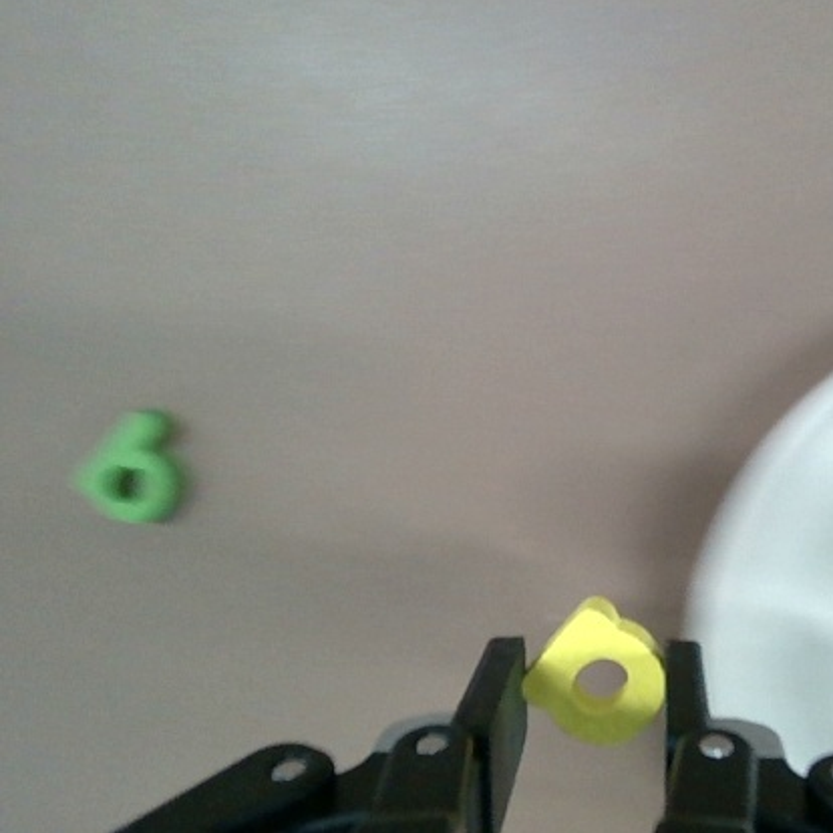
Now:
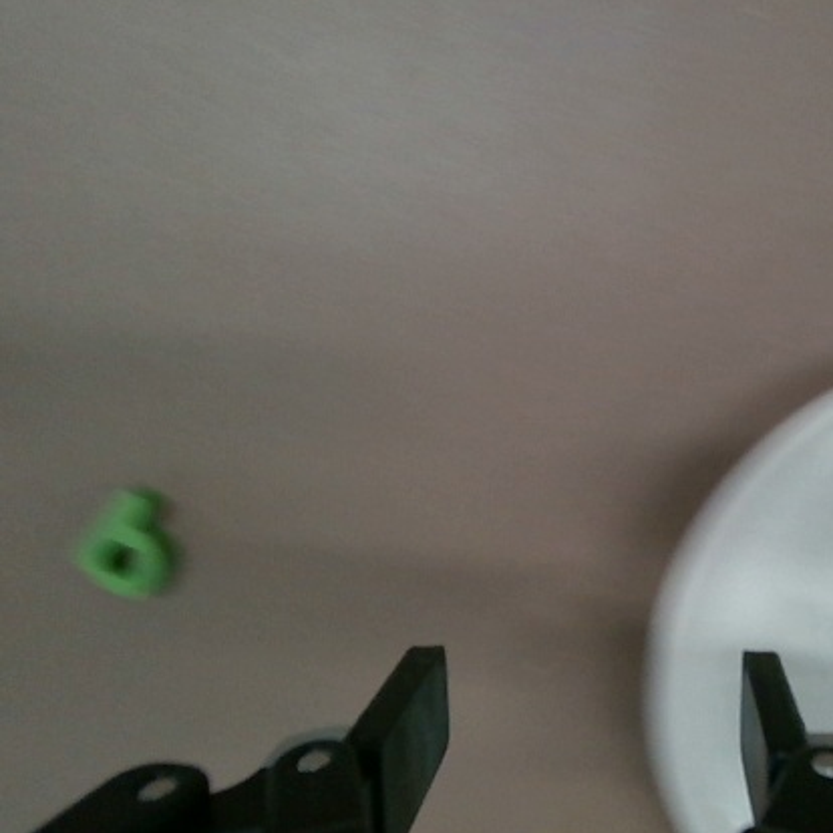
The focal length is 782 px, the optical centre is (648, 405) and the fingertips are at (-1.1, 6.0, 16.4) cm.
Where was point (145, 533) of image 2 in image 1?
[154, 455]
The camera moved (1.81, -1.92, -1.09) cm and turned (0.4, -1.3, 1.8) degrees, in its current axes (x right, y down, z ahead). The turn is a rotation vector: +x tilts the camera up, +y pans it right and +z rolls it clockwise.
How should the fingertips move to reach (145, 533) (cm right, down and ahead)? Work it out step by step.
In image 1: (154, 455)
Lens distortion: small
Corrected for the turn = (154, 455) rotated by (-0.4, 1.3, -1.8) degrees = (180, 475)
Disparity in y = 475 − 533 = -58 px
Pixels from centre = 475 − 405 = 70 px
Depth = (focal length × move down − pixels from centre × move ahead) / disparity = (782 × (-1.92) − 70 × (-1.09)) / (-58) = (-1501.44 − (-76.3)) / (-58) = -1425.14 / (-58) = 24.6 cm
Right of the camera ≈ -16.1 cm
Down from the camera ≈ 4.1 cm
Offset = (right, down, depth) − fingertips = (-16.1, 4.1, 24.6) − (-1.1, 6.0, 16.4) = (-15.0, -1.9, 8.2) cm
Between the fingers? no
